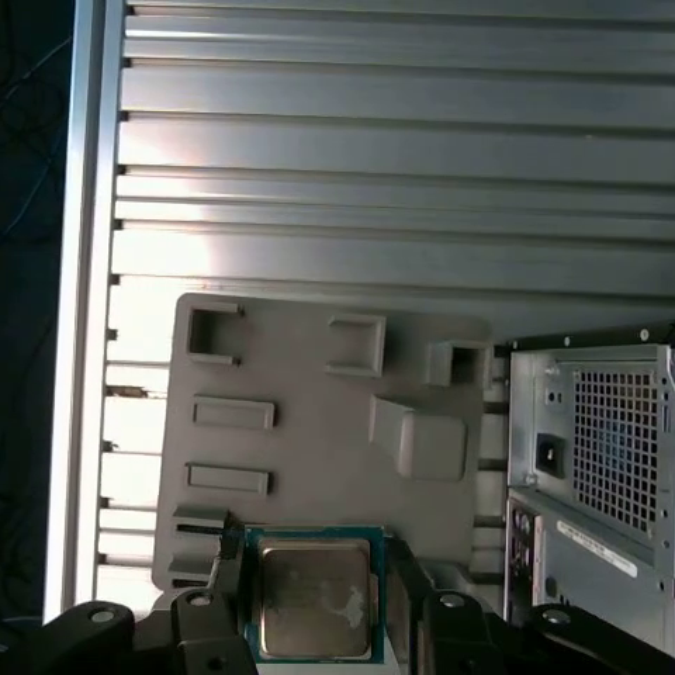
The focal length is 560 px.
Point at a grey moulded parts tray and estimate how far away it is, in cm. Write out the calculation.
Location: (314, 414)
Endpoints: (165, 440), (477, 466)
Apparent size = √((477 − 165)² + (466 − 440)²) = 313 px
True size ≈ 21.7 cm
Depth = focal length × true size / apparent size = 560 × 21.7 / 313 = 38.8 cm
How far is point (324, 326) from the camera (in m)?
0.386
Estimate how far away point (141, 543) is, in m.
0.394
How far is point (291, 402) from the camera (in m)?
0.385
